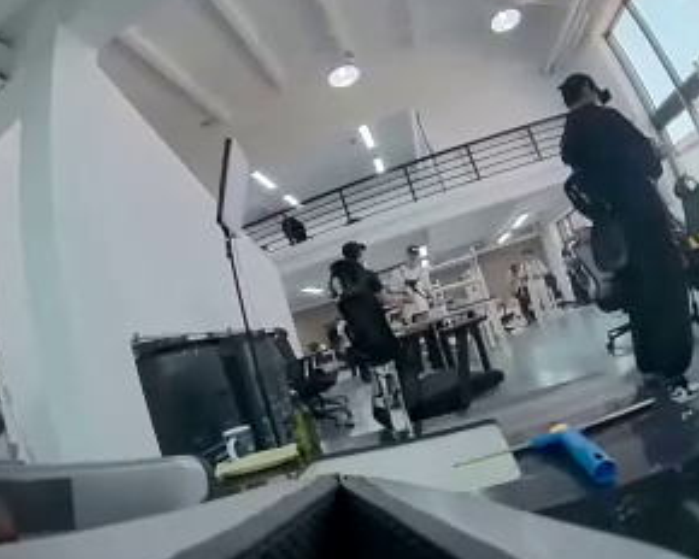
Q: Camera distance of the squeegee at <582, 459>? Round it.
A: 0.4 m
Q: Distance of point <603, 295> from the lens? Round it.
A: 2.9 m
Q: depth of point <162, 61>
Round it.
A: 5.3 m
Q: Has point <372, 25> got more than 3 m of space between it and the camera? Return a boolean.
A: True
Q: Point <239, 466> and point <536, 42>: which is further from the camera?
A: Point <536, 42>
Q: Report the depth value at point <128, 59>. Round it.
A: 5.0 m
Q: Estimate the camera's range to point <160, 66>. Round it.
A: 5.3 m
